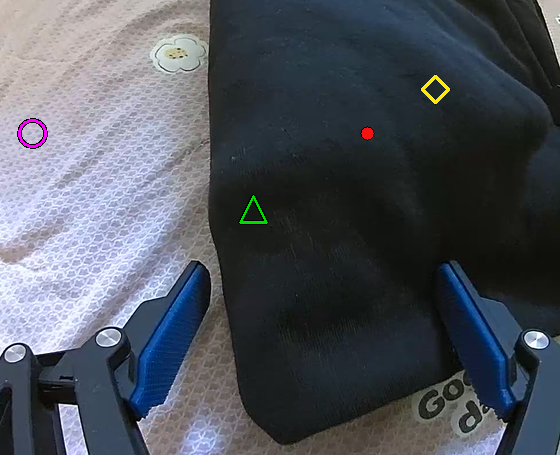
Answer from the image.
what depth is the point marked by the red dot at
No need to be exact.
93 mm.

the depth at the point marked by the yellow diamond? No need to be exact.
97 mm.

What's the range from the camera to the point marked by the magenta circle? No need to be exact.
158 mm.

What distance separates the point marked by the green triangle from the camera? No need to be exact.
96 mm.

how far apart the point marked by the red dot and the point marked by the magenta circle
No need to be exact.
177 mm.

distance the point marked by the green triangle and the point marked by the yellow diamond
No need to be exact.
67 mm.

